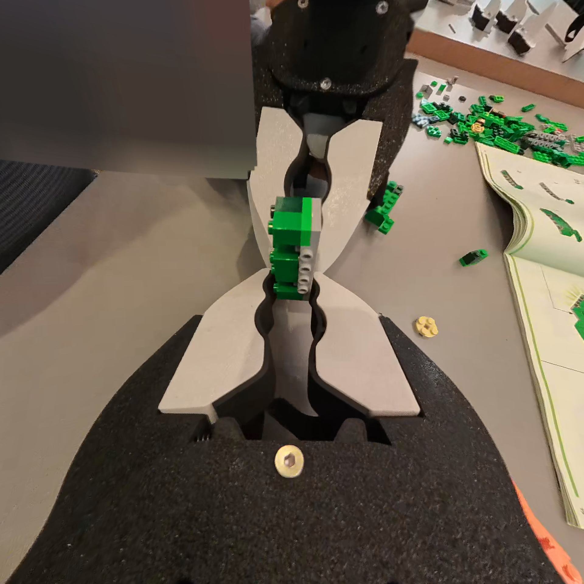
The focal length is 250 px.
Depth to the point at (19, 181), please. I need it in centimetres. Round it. 16
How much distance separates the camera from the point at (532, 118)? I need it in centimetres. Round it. 39
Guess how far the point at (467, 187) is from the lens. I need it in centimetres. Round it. 28
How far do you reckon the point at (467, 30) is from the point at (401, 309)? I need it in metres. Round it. 0.60
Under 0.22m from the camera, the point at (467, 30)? no
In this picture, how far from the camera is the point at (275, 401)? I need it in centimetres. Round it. 14
